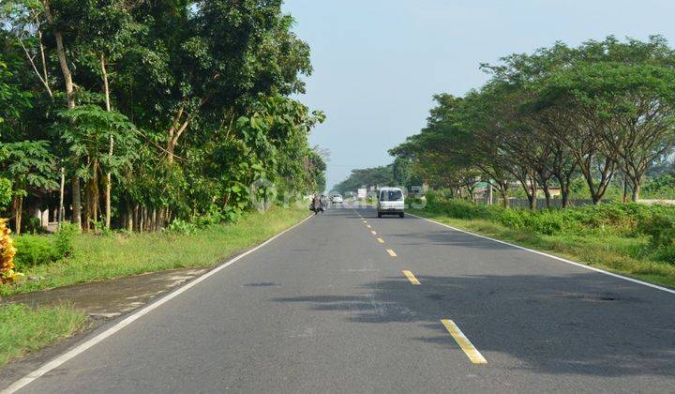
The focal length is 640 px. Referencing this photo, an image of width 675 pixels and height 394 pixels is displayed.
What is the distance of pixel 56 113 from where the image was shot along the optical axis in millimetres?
18203

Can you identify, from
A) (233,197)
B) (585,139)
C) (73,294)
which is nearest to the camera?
(73,294)

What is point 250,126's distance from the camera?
23344mm

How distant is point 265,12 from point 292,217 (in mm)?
23305

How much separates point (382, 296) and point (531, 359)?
3805 millimetres

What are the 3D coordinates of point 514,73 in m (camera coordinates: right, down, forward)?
(9.51, -6.64, 34.31)

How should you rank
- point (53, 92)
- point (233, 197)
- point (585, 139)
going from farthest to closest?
point (585, 139)
point (233, 197)
point (53, 92)

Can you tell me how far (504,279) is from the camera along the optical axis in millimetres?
11539

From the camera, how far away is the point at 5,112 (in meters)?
17.0

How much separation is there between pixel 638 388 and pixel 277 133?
2197 cm

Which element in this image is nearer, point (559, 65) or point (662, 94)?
point (662, 94)

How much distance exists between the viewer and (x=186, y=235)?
2064 centimetres

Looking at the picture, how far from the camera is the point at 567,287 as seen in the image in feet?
34.5

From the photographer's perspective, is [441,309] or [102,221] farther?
[102,221]

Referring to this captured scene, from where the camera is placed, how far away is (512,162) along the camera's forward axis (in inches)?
1665

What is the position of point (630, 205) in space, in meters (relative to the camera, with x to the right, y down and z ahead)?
(12.50, 0.38, 27.20)

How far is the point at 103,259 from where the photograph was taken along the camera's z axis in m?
14.4

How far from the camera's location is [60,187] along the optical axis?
841 inches

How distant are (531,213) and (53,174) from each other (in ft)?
70.2

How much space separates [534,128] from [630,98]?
297 inches

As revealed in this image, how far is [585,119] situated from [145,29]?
71.8 feet

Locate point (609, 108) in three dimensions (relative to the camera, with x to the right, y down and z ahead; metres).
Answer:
(11.63, -3.78, 27.23)

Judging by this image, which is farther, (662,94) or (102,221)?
(662,94)
